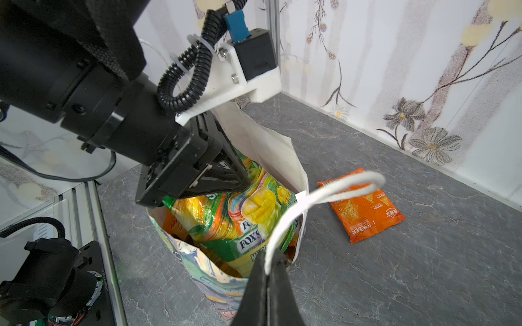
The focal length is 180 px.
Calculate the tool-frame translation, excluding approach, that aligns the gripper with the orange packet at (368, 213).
Go 22.2cm right and 19.6cm down.
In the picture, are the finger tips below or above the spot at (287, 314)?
The finger tips appear above the spot at (287, 314) in the picture.
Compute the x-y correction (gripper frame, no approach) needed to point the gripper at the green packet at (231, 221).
Move 3.5cm left and 5.0cm down.
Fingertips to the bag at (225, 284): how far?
The gap is 8.5cm.
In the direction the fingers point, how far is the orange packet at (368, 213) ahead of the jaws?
24.2cm more.
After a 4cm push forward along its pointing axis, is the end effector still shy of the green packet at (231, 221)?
yep
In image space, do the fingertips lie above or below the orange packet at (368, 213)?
The fingertips appear below the orange packet at (368, 213) in the image.
